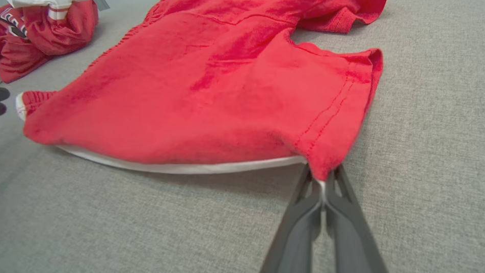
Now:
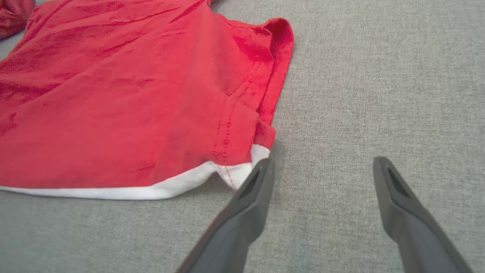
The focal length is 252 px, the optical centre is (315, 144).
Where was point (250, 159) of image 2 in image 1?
moved
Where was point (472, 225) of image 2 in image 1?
out of view
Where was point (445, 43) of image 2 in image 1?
out of view
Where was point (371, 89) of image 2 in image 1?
out of view
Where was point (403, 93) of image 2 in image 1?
out of view
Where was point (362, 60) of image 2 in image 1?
out of view
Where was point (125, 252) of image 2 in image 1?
out of view
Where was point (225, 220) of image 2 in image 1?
on the gripper
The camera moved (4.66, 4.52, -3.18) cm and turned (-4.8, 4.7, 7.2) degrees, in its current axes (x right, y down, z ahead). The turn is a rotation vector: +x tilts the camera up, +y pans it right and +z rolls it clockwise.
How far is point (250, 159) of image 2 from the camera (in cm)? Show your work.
Match in image 1: it moved, so can't triangulate
Depth by eye: about 11.1 cm
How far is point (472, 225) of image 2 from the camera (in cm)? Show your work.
Match in image 1: out of view, so can't triangulate
Depth by eye: about 11.1 cm
